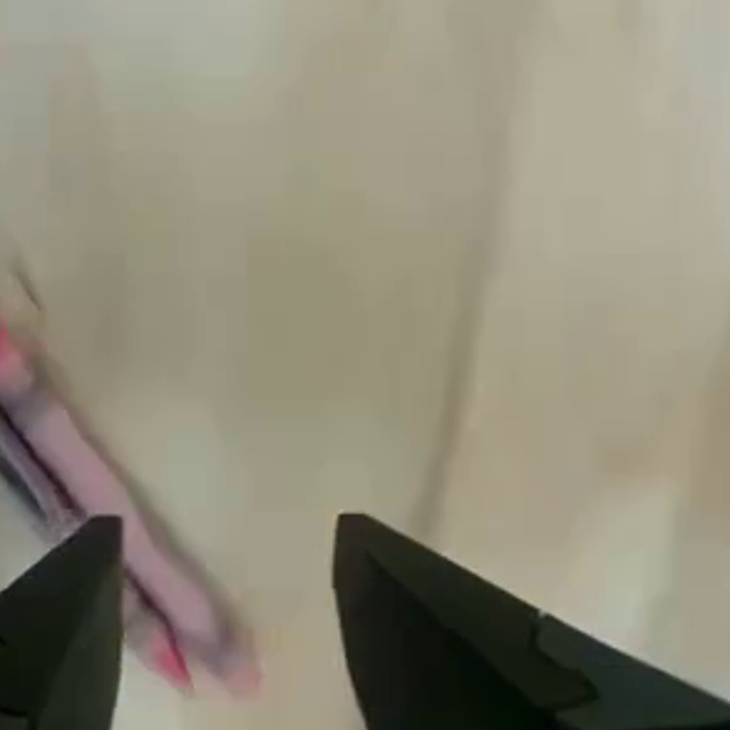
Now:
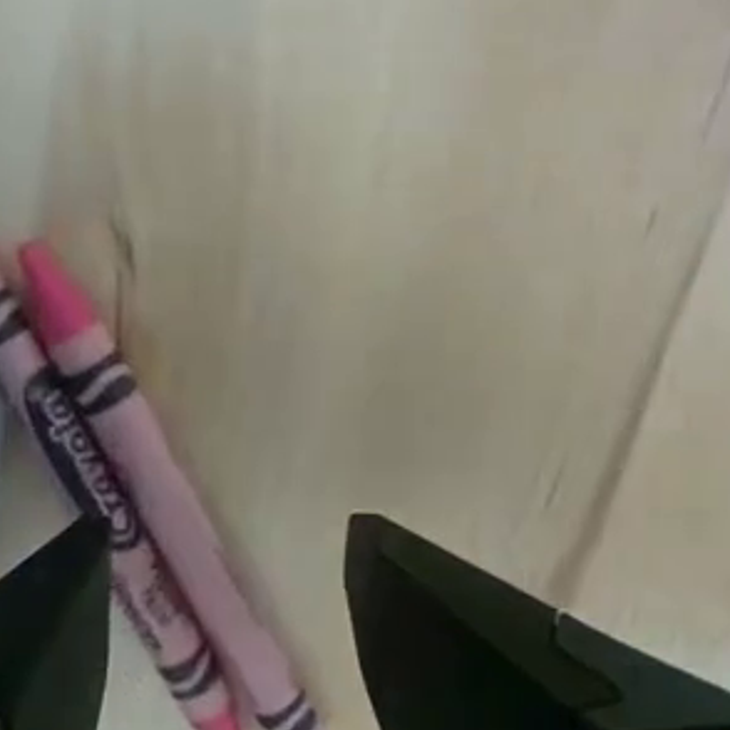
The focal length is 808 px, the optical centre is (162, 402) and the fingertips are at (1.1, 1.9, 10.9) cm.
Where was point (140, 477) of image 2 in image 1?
[68, 469]
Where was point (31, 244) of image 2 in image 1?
out of view
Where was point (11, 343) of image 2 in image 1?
out of view
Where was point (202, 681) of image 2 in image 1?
[143, 625]
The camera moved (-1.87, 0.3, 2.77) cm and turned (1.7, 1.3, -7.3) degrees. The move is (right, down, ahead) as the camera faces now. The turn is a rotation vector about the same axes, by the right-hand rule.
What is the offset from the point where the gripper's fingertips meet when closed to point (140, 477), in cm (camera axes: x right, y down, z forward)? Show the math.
In image 1: (68, 469)
Lens distortion: small
With the camera's turn undone = (68, 469) rotated by (-1.7, -1.3, 7.3) degrees = (40, 480)
Disparity in x = 40 − 140 = -100 px
Pixels from centre = 40 − 162 = -122 px
Depth = (focal length × move right − pixels from centre × move ahead) ÷ disparity = (808 × (-1.87) − (-122) × 2.77) ÷ (-100) = (-1510.96 − (-337.94)) ÷ (-100) = -1173.02 ÷ (-100) = 11.7 cm
Right of the camera = (x − centre x) × depth ÷ focal length = (140 − 162) × 11.7 ÷ 808 = -0.3 cm
Down from the camera = (y − centre y) × depth ÷ focal length = (477 − 402) × 11.7 ÷ 808 = 1.1 cm
Offset = (right, down, depth) − fingertips = (-0.3, 1.1, 11.7) − (1.1, 1.9, 10.9) = (-1.4, -0.8, 0.8) cm
Would the fingertips close on that exact spot? maybe
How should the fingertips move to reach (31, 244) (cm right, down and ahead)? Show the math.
In image 1: out of view, so can't triangulate
Depth ≈ 11.0 cm
Right of the camera = (x − centre x) × depth ÷ focal length = (31 − 162) × 11.0 ÷ 808 = -1.8 cm
Down from the camera = (y − centre y) × depth ÷ focal length = (244 − 402) × 11.0 ÷ 808 = -2.2 cm
Offset = (right, down, depth) − fingertips = (-1.8, -2.2, 11.0) − (1.1, 1.9, 10.9) = (-2.9, -4.1, 0.1) cm
Would the fingertips close on that exact spot? no
